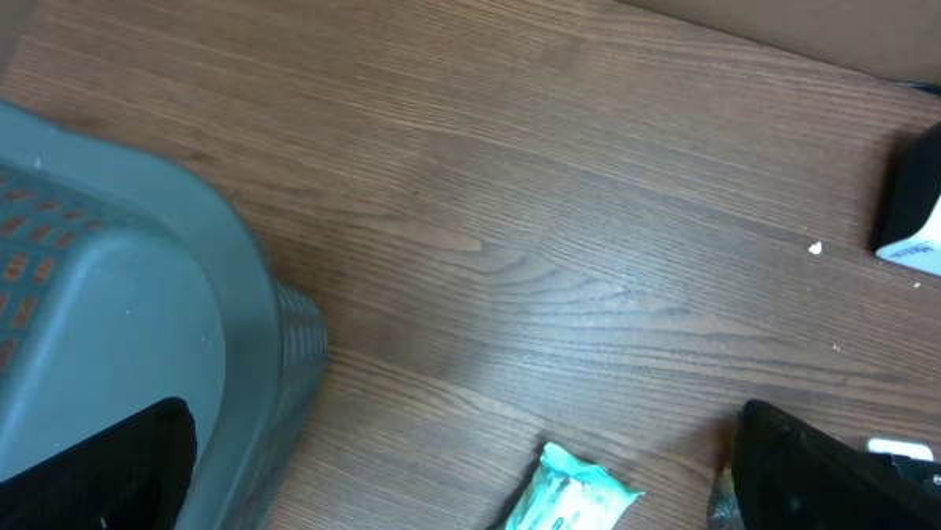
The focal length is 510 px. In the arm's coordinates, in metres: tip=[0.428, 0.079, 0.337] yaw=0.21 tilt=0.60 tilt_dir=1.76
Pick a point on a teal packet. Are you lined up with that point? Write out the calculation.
Teal packet: pixel (574, 499)
Where the gripper would land if lowered straight down: (448, 347)
Offset right in the image ≈ 0.097 m
Offset up in the image ≈ -0.110 m
Image right, in the arm's axes = (cos(yaw), sin(yaw)) = (cos(0.21), sin(0.21)) = (0.978, 0.208)
Image up, in the arm's axes = (-sin(yaw), cos(yaw)) = (-0.208, 0.978)
Move = offset right * image right + offset up * image up = 0.097 * (0.978, 0.208) + (-0.110) * (-0.208, 0.978) = (0.118, -0.087) m
New position = tip + move = (0.428, 0.079) + (0.118, -0.087) = (0.546, -0.008) m
Length of the move = sqrt(0.118^2 + (-0.087)^2) = 0.147 m
Lined up (within 0.02 m)? 0.147 >= 0.02, so no
